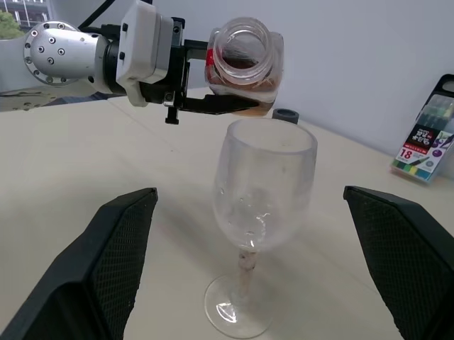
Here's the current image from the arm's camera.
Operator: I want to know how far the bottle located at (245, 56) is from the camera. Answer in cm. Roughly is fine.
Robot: 21 cm.
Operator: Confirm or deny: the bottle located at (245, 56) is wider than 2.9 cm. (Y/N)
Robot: Y.
